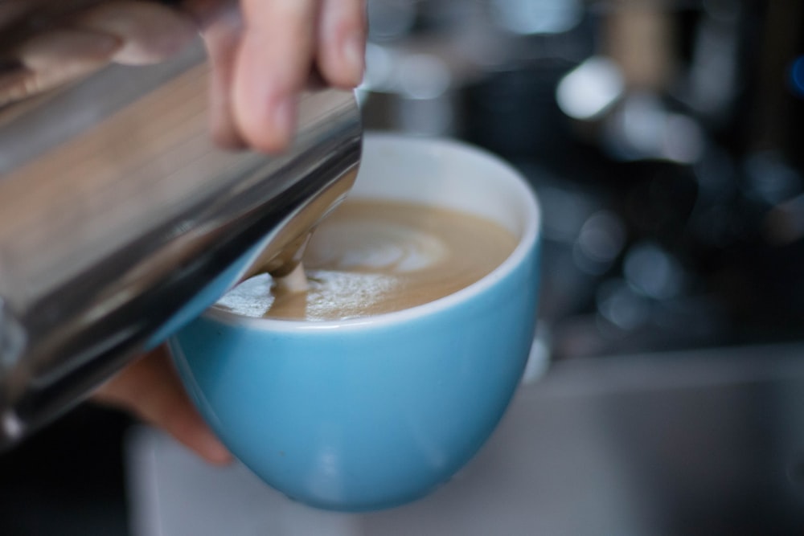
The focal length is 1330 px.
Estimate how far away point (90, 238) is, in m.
0.293
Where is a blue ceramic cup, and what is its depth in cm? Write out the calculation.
Location: (382, 362)
Endpoints: (260, 475), (533, 195)
Size in the image = √((533 - 260)² + (475 - 195)²) = 391 px
True size ≈ 10.8 cm
Depth = focal length × true size / size in the image = 1330 × 10.8 / 391 = 36.7 cm
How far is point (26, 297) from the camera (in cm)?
28.6
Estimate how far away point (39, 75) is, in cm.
30.7
